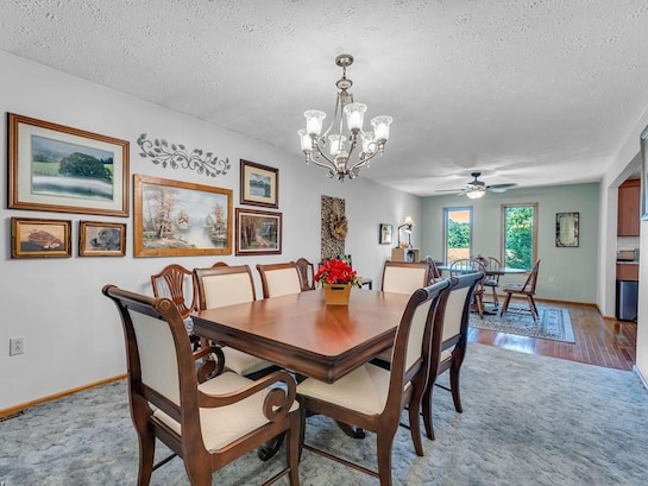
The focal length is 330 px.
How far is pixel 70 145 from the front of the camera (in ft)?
8.00

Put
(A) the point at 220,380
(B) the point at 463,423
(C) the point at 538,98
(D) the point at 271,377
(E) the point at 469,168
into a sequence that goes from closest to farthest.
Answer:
(D) the point at 271,377 < (A) the point at 220,380 < (B) the point at 463,423 < (C) the point at 538,98 < (E) the point at 469,168

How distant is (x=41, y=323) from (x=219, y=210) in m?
1.79

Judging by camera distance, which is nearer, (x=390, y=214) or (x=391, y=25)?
(x=391, y=25)

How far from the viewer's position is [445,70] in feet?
7.75

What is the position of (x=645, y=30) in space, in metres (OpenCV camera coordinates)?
(1.82, -1.21, 1.92)

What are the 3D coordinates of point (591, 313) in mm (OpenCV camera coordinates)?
(4548, 1196, 5746)

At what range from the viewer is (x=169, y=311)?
103 cm

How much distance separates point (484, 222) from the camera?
7.67m

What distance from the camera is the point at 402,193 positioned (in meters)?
7.67

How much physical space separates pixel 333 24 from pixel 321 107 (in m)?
1.16

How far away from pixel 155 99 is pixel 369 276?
4702 millimetres

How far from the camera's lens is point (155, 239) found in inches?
118

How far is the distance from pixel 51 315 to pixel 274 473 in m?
2.00

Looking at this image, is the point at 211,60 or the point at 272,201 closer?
the point at 211,60

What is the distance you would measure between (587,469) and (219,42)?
3215mm

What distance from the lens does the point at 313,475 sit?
168 cm

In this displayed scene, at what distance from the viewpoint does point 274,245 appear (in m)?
4.21

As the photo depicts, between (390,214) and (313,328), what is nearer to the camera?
(313,328)

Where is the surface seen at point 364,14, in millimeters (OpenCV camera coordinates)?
(214, -1225, 1767)

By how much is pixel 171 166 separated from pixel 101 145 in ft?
2.01

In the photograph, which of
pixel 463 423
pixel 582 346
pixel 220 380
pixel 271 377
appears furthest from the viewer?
pixel 582 346

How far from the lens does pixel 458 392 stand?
92.8 inches
